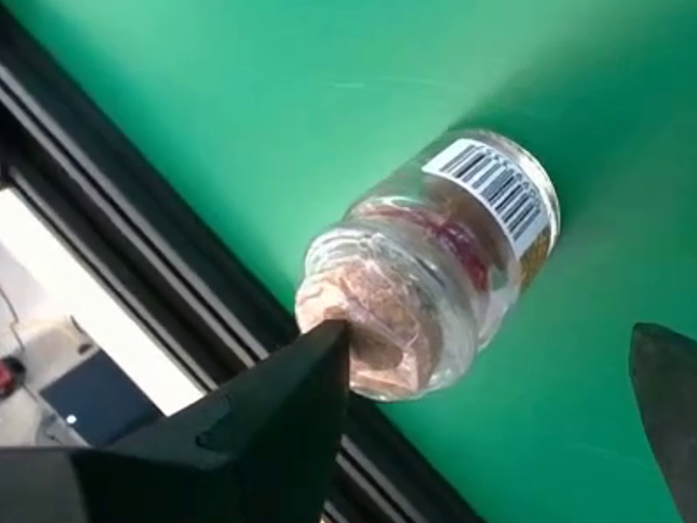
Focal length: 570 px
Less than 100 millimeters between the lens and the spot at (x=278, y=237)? no
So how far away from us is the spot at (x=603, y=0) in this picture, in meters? about 0.100 meters
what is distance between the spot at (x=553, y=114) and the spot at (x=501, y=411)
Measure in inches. about 4.0 inches
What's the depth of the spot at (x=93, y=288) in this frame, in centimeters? about 31.6 centimeters
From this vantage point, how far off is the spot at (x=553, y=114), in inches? about 4.6 inches
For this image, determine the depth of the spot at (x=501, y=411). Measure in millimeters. about 180 millimeters
